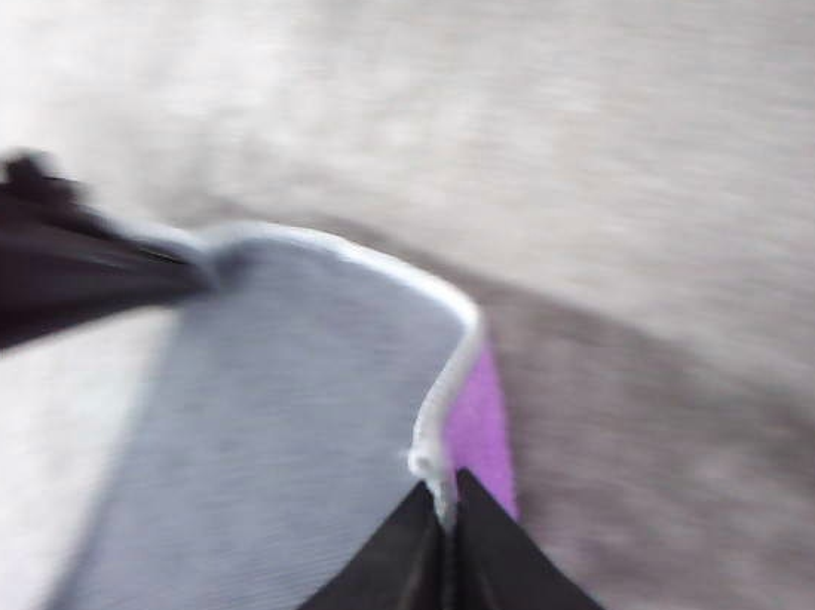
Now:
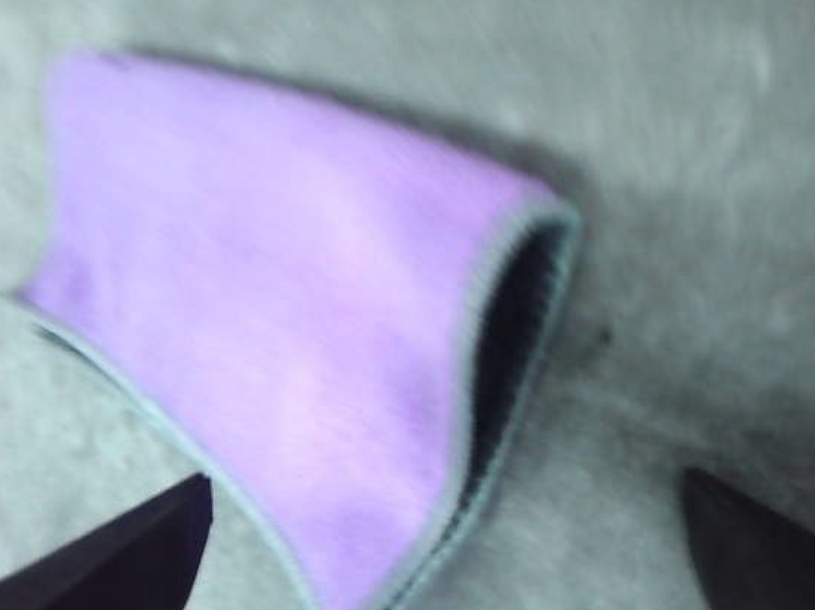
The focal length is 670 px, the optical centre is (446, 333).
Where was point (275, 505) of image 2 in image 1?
out of view
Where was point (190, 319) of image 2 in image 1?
out of view
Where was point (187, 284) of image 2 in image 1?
out of view
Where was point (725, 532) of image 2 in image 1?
on the gripper
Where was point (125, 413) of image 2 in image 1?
out of view
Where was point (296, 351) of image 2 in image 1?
out of view
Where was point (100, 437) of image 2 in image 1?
out of view
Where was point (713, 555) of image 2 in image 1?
on the gripper
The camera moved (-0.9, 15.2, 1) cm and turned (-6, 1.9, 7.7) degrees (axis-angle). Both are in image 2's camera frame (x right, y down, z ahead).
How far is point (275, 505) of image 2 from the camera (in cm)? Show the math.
In image 1: out of view, so can't triangulate
Depth ≈ 19.0 cm
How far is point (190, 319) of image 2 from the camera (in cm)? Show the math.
In image 1: out of view, so can't triangulate
Depth ≈ 22.2 cm
